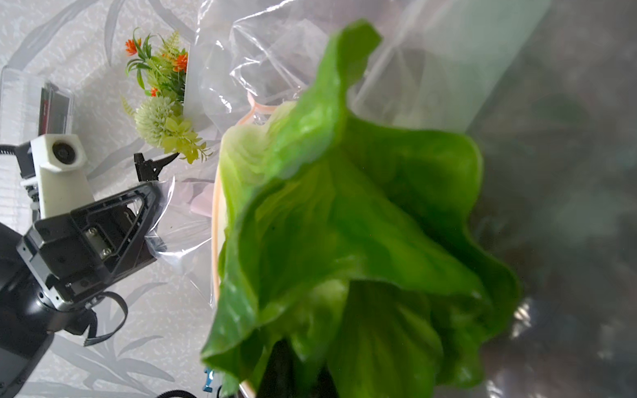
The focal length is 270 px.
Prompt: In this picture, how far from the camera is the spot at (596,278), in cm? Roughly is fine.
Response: Roughly 8 centimeters.

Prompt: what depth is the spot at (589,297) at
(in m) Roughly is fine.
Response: Roughly 0.08 meters.

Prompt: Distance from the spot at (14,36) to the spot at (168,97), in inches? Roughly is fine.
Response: Roughly 15 inches.

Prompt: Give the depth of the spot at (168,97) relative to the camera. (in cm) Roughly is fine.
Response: Roughly 35 centimeters.

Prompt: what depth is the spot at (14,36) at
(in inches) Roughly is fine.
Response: Roughly 17 inches.

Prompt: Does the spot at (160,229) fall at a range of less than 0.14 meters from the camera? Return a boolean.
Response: False

